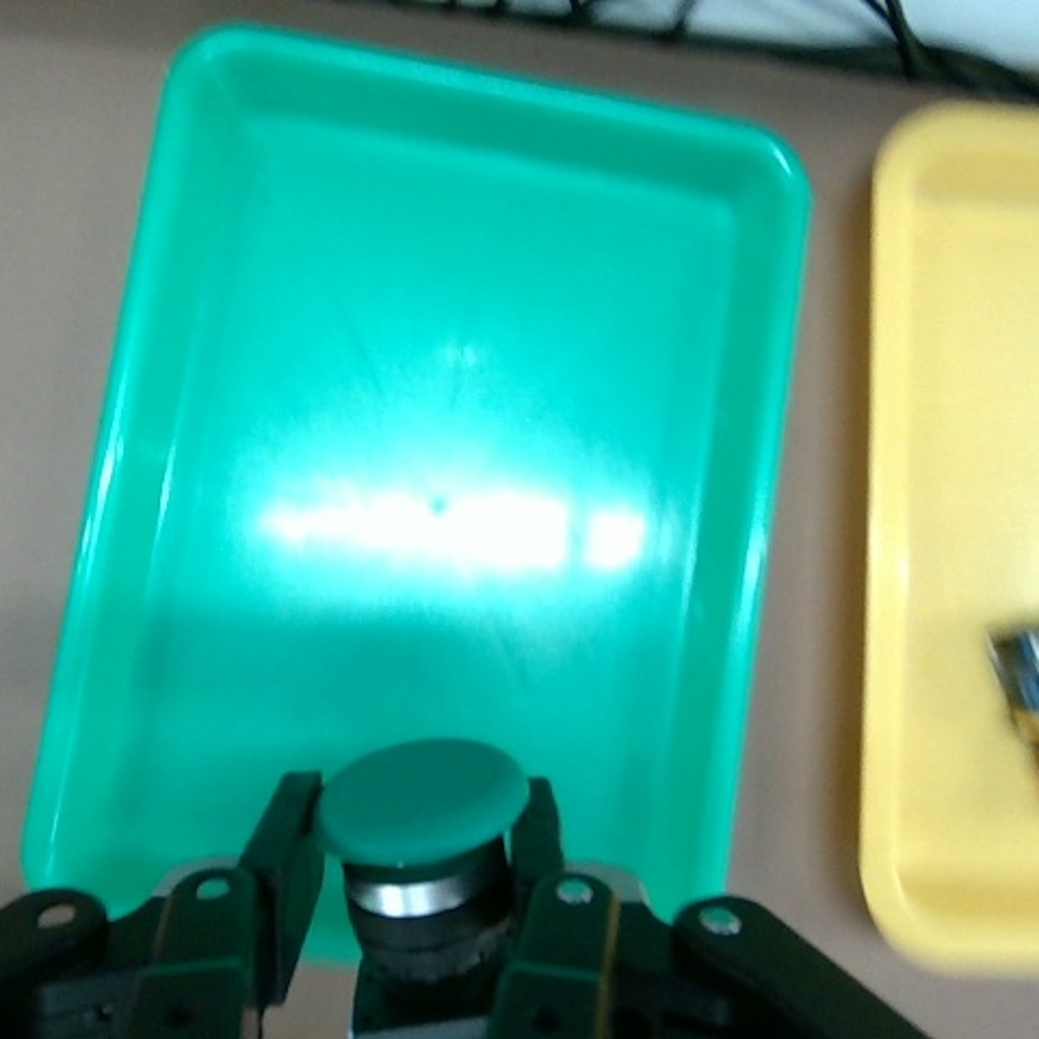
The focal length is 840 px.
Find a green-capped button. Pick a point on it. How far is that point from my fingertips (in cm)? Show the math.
Where the fingertips would meet: pixel (420, 828), depth ~ 16.4 cm
Green-capped button: pixel (423, 808), depth ~ 14.6 cm
Ahead = object depth - fingertip depth = 14.6 - 16.4 = -1.8 cm
Right of the fingertips ~ 0.2 cm
Down from the fingertips ~ -1.0 cm
Distance = sqrt(ahead**2 + right**2 + down**2) = sqrt((-1.8)**2 + 0.2**2 + (-1.0)**2) = 2.1 cm
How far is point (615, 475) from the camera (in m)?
0.340
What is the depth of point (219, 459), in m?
0.327
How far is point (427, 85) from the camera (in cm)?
32.0
